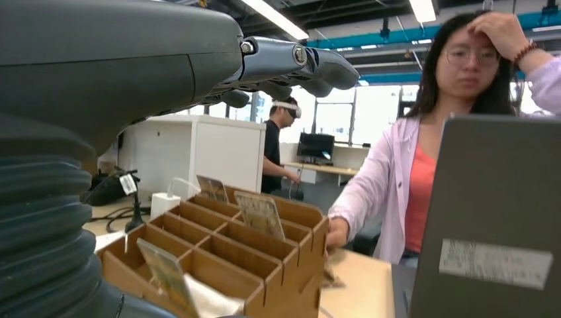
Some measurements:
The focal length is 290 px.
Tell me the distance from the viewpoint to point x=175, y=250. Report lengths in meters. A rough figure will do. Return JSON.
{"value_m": 0.30}

